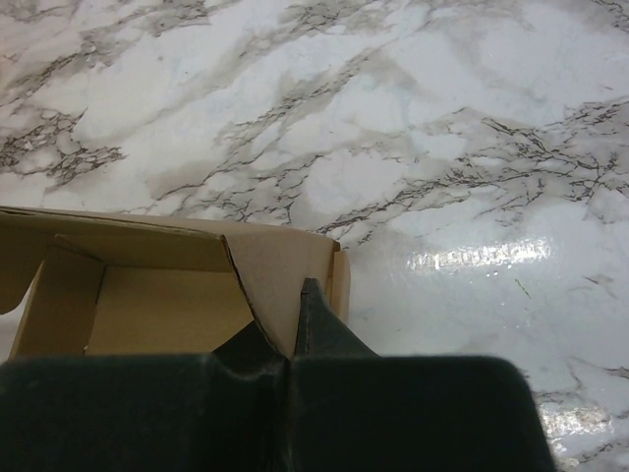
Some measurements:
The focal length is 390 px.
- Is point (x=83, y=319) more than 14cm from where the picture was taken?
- yes
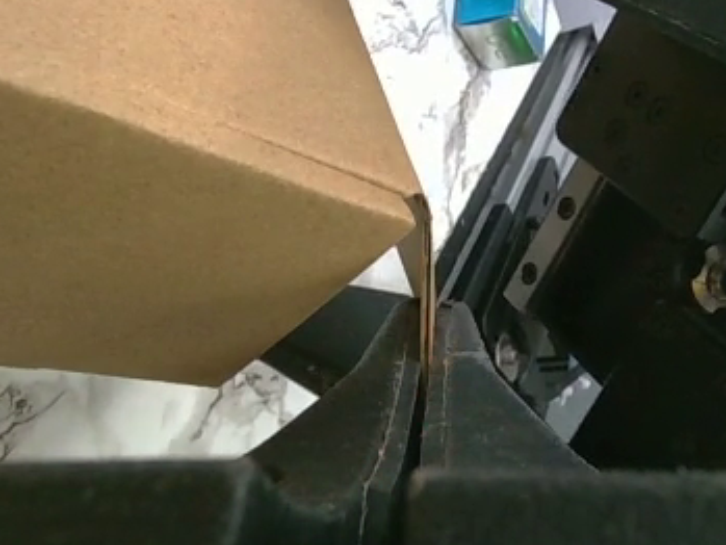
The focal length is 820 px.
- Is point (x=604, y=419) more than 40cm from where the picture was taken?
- no
